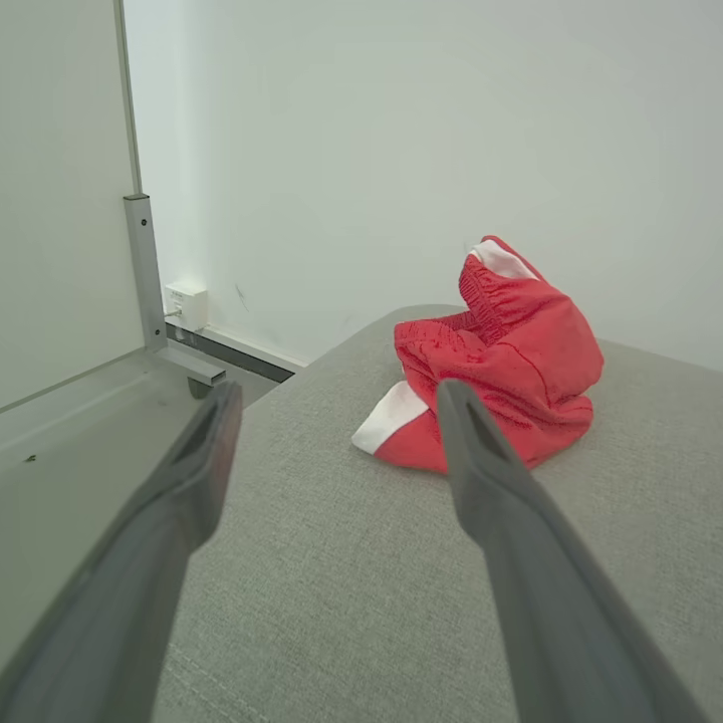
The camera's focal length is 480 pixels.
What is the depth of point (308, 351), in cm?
94.2
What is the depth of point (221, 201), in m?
0.916
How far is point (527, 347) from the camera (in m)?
0.302
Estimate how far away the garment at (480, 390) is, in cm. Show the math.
True span ≈ 12.6 cm
Edges: (412, 321), (547, 457)
Apparent span = √((547 − 412)² + (457 − 321)²) = 192 px
Distance = focal length × true span ÷ apparent span = 480 × 12.6 ÷ 192 = 31.5 cm
